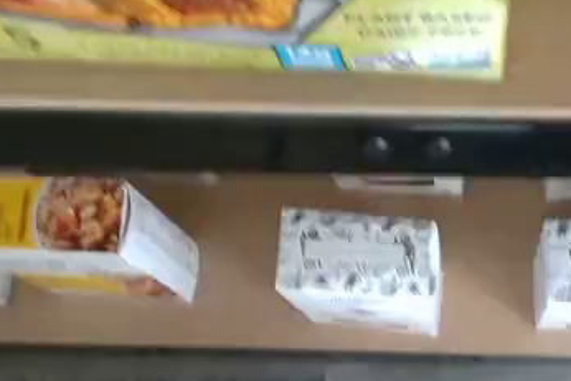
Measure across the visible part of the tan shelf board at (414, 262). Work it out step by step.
Physical size ≈ 14.9 cm
Endpoints: (412, 352), (416, 199)
Size in pixels = √((416 - 412)² + (352 - 199)²) = 153 px
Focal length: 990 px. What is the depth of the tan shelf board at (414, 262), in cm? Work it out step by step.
Distance = focal length × physical size / size in pixels = 990 × 14.9 / 153 = 96.4 cm
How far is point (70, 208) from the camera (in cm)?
76.3
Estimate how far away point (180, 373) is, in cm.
100.9
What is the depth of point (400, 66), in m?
0.293
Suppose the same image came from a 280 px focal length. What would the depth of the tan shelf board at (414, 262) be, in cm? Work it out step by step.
Distance = focal length × physical size / size in pixels = 280 × 14.9 / 153 = 27.3 cm
